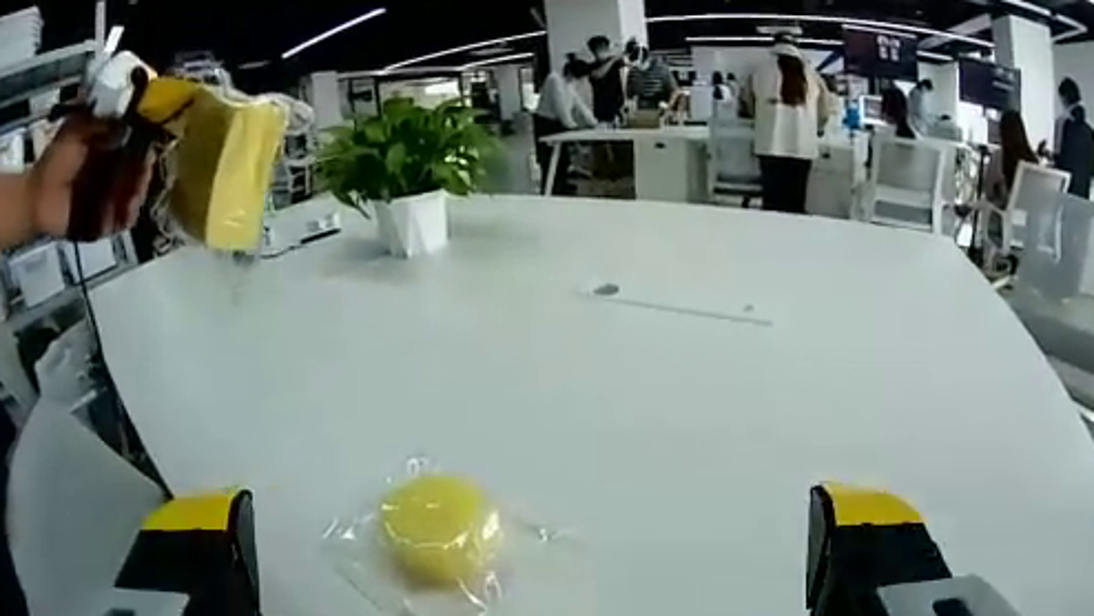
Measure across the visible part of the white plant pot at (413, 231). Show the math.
Real size: about 13.8 cm
Edge pixels: (380, 232), (445, 220)
Apparent size = sqrt((445 - 380)^2 + (232 - 220)^2) = 66 px
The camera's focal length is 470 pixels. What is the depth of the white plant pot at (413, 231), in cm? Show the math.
Depth = focal length * real size / apparent size = 470 * 13.8 / 66 = 98.3 cm
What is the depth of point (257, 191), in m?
0.220
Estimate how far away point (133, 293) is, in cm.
96.3
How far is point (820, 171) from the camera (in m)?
2.422
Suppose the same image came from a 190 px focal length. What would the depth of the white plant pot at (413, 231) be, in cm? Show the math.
Depth = focal length * real size / apparent size = 190 * 13.8 / 66 = 39.7 cm
